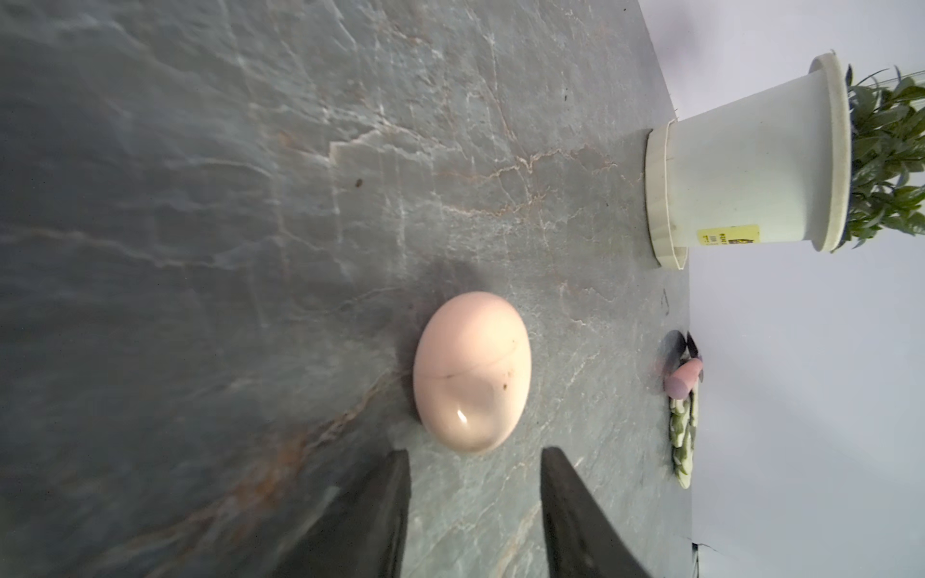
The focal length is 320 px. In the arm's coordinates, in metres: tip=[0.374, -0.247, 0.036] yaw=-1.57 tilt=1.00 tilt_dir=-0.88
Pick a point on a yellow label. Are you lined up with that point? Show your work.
Yellow label: pixel (727, 235)
Spot straight below the gripper: (447, 461)
Gap right in the picture ≈ 0.352 m
Gap up in the picture ≈ 0.121 m
Picture right, in the arm's axes = (cos(yaw), sin(yaw)) = (cos(-1.57), sin(-1.57)) = (0.001, -1.000)
Picture up, in the arm's axes = (-sin(yaw), cos(yaw)) = (1.000, 0.001)
Move = gap right × picture right + gap up × picture up = 0.352 × (0.001, -1.000) + 0.121 × (1.000, 0.001) = (0.121, -0.352) m
Target = tip + move = (0.374, -0.247) + (0.121, -0.352) = (0.495, -0.599) m
Length of the move = √(0.121² + (-0.352)²) = 0.372 m
Lined up (within 0.02 m)? 0.372 ≥ 0.02, so no
